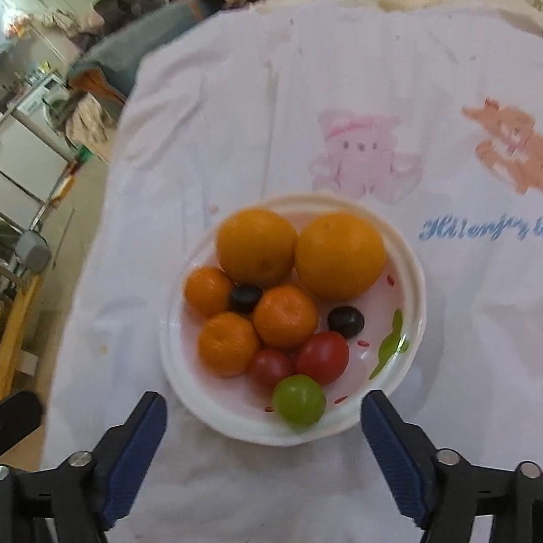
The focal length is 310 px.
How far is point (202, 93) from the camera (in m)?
0.412
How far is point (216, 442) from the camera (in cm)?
21.0
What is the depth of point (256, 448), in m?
0.200
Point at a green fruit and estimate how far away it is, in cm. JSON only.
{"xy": [299, 400], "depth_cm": 17.1}
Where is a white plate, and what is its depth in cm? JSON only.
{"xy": [410, 285], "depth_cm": 19.1}
